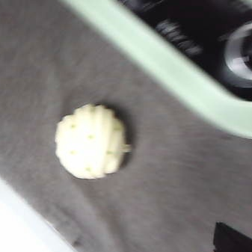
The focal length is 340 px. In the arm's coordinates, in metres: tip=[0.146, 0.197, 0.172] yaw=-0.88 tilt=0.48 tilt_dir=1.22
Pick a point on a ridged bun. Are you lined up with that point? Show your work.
Ridged bun: pixel (91, 141)
Spot straight below the gripper: (136, 199)
Gap right in the picture ≈ -0.030 m
Gap up in the picture ≈ 0.043 m
Picture right, in the arm's axes = (cos(yaw), sin(yaw)) = (cos(-0.88), sin(-0.88)) = (0.637, -0.771)
Picture up, in the arm's axes = (-sin(yaw), cos(yaw)) = (0.771, 0.637)
Move = gap right × picture right + gap up × picture up = -0.030 × (0.637, -0.771) + 0.043 × (0.771, 0.637) = (0.014, 0.051) m
Target = tip + move = (0.146, 0.197) + (0.014, 0.051) = (0.160, 0.248) m
Length of the move = √(0.014² + 0.051²) = 0.053 m
Lined up (within 0.02 m)? 0.053 ≥ 0.02, so no
